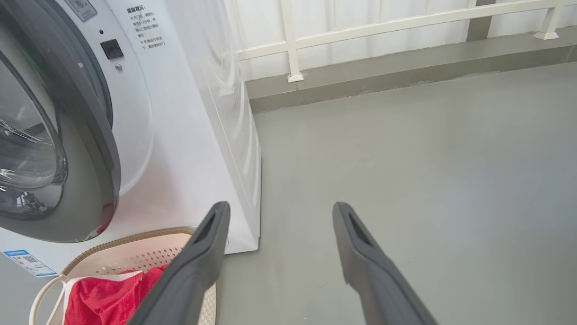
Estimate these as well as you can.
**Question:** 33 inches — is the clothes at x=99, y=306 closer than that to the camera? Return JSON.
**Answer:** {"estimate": true}

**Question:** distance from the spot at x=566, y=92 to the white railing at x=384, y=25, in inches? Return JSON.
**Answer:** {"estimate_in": 29.8}

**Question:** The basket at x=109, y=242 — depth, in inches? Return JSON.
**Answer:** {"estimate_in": 20.3}

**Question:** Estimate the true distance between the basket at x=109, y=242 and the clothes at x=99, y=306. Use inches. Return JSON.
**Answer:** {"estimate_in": 6.5}

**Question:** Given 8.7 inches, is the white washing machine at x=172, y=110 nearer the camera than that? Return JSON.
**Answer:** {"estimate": false}

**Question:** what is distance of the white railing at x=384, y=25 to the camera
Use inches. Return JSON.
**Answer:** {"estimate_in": 50.8}

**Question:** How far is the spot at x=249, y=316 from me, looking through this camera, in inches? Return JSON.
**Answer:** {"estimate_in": 19.4}

